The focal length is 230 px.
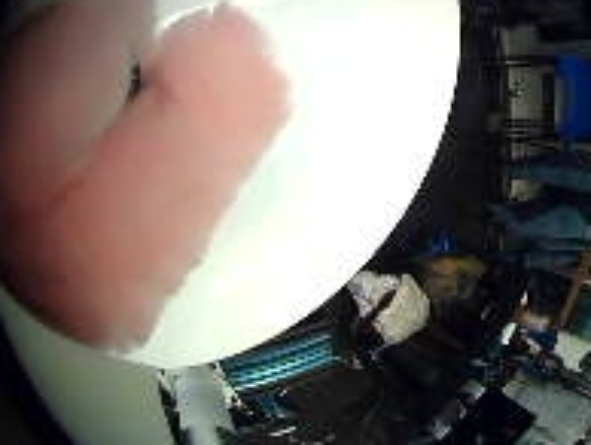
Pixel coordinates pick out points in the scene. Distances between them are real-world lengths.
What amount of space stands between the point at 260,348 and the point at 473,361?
0.767m

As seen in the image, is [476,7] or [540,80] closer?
[476,7]

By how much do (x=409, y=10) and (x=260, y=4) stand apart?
0.232m

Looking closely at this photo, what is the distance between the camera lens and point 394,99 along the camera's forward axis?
0.273 m

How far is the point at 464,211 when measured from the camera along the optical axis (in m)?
1.543

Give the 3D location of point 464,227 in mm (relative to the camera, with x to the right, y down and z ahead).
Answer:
(1417, 104, 1602)

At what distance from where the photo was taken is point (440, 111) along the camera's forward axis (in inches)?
11.90

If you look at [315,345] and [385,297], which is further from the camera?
[385,297]

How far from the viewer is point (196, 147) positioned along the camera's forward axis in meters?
0.239

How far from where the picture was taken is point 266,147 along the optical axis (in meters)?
0.260

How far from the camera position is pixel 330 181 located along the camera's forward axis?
0.970ft

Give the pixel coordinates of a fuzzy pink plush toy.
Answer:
(132, 166)

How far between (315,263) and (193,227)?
0.165 meters

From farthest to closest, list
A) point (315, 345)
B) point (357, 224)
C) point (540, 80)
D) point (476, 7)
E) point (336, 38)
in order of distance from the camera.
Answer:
point (540, 80) > point (476, 7) > point (315, 345) > point (357, 224) > point (336, 38)

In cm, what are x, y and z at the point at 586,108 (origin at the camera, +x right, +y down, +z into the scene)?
(140.1, -50.9, 37.9)

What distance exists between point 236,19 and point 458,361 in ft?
3.812

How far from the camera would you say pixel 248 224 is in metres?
0.287

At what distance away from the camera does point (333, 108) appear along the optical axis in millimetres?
260
